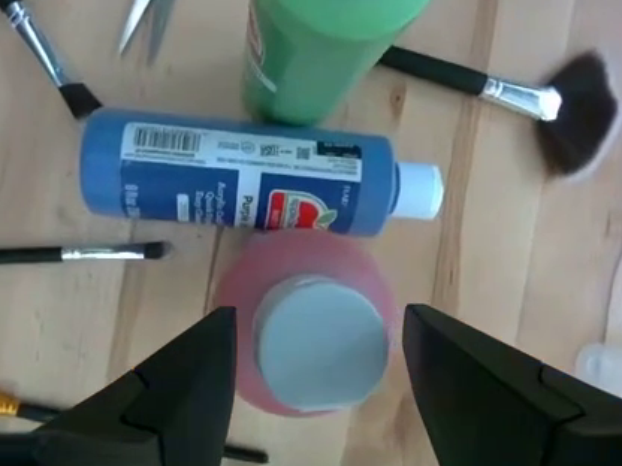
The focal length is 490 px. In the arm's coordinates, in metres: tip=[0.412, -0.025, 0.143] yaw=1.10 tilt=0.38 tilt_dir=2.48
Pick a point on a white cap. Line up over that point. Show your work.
White cap: pixel (320, 342)
Going straight down, the gripper lands at: (330, 333)
Gap right in the image ≈ -0.004 m
Gap up in the image ≈ -0.001 m
Image right, in the arm's axes = (cos(yaw), sin(yaw)) = (cos(1.10), sin(1.10)) = (0.454, 0.891)
Image up, in the arm's axes = (-sin(yaw), cos(yaw)) = (-0.891, 0.454)
Move = gap right × image right + gap up × image up = -0.004 × (0.454, 0.891) + (-0.001) × (-0.891, 0.454) = (-0.001, -0.004) m
Goal = tip + move = (0.412, -0.025) + (-0.001, -0.004) = (0.411, -0.029) m
Distance to move = √((-0.001)² + (-0.004)²) = 0.004 m
Lined up already (within 0.02 m)? 0.004 < 0.02, so yes
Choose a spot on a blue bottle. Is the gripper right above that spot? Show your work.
Blue bottle: pixel (250, 175)
Going straight down, the gripper lands at: (330, 333)
Gap right in the image ≈ -0.017 m
Gap up in the image ≈ 0.052 m
Image right, in the arm's axes = (cos(yaw), sin(yaw)) = (cos(1.10), sin(1.10)) = (0.454, 0.891)
Image up, in the arm's axes = (-sin(yaw), cos(yaw)) = (-0.891, 0.454)
Move = gap right × image right + gap up × image up = -0.017 × (0.454, 0.891) + 0.052 × (-0.891, 0.454) = (-0.054, 0.008) m
Goal = tip + move = (0.412, -0.025) + (-0.054, 0.008) = (0.358, -0.017) m
Distance to move = √((-0.054)² + 0.008²) = 0.055 m
Lined up (within 0.02 m)? 0.055 ≥ 0.02, so no
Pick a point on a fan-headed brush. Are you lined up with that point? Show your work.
Fan-headed brush: pixel (512, 91)
Going straight down, the gripper lands at: (330, 333)
Gap right in the image ≈ 0.124 m
Gap up in the image ≈ 0.107 m
Image right, in the arm's axes = (cos(yaw), sin(yaw)) = (cos(1.10), sin(1.10)) = (0.454, 0.891)
Image up, in the arm's axes = (-sin(yaw), cos(yaw)) = (-0.891, 0.454)
Move = gap right × image right + gap up × image up = 0.124 × (0.454, 0.891) + 0.107 × (-0.891, 0.454) = (-0.039, 0.159) m
Goal = tip + move = (0.412, -0.025) + (-0.039, 0.159) = (0.373, 0.134) m
Distance to move = √((-0.039)² + 0.159²) = 0.164 m
Lined up (within 0.02 m)? 0.164 ≥ 0.02, so no
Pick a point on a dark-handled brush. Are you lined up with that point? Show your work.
Dark-handled brush: pixel (26, 256)
Going straight down, the gripper lands at: (330, 333)
Gap right in the image ≈ -0.128 m
Gap up in the image ≈ 0.017 m
Image right, in the arm's axes = (cos(yaw), sin(yaw)) = (cos(1.10), sin(1.10)) = (0.454, 0.891)
Image up, in the arm's axes = (-sin(yaw), cos(yaw)) = (-0.891, 0.454)
Move = gap right × image right + gap up × image up = -0.128 × (0.454, 0.891) + 0.017 × (-0.891, 0.454) = (-0.073, -0.106) m
Goal = tip + move = (0.412, -0.025) + (-0.073, -0.106) = (0.339, -0.131) m
Distance to move = √((-0.073)² + (-0.106)²) = 0.129 m
Lined up (within 0.02 m)? 0.129 ≥ 0.02, so no
